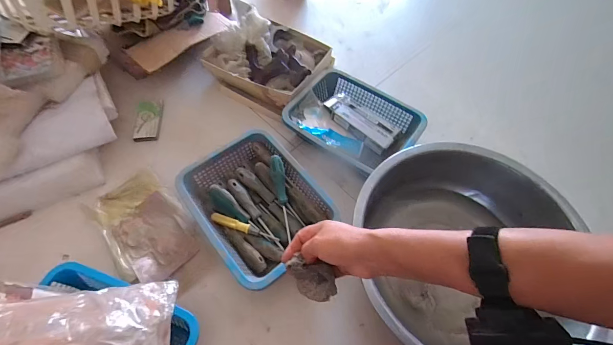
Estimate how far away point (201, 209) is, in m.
0.563
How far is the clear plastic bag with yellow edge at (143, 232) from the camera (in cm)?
59.9
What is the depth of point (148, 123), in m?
0.753
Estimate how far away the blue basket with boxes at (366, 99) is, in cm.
74.2
